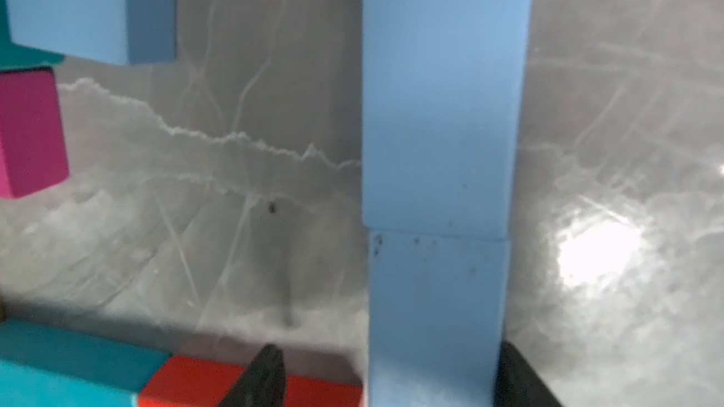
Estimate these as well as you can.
1. If the teal block @ (58, 381) and the long light blue block @ (447, 59) were towed in a line straight toward the camera, would the teal block @ (58, 381) be in front?
No.
2. A speaker who always confuses left and right asks for 'the left one' of the teal block @ (58, 381) and the long light blue block @ (447, 59) in this picture. Which do they actually want, the long light blue block @ (447, 59) or the teal block @ (58, 381)?
The long light blue block.
3. From the camera's own point of view, is the teal block @ (58, 381) toward its right or left?
Left.
4. Using a heat-style depth colormap where near is light and far is dark, would the long light blue block @ (447, 59) or the teal block @ (58, 381) be the lighter patch? Answer the long light blue block @ (447, 59) or the teal block @ (58, 381).
The long light blue block.
